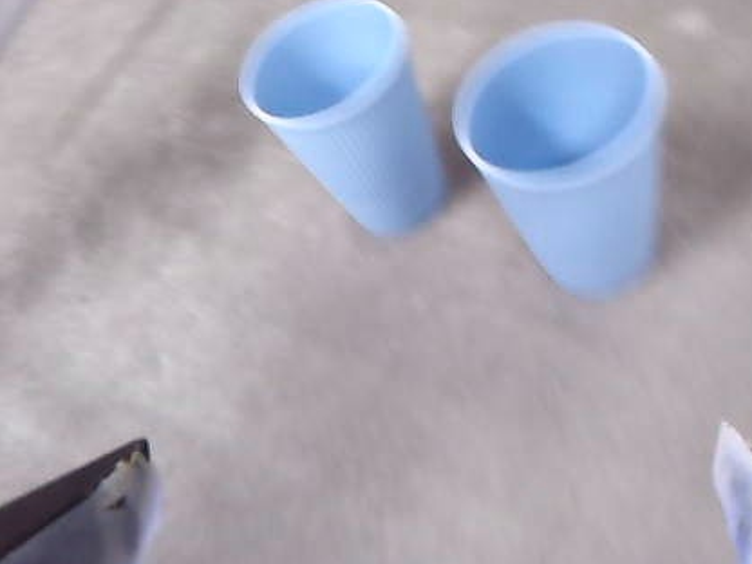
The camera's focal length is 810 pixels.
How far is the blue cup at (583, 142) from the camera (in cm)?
38.3
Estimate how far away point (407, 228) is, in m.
0.456
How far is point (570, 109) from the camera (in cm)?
37.4
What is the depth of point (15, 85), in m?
0.667
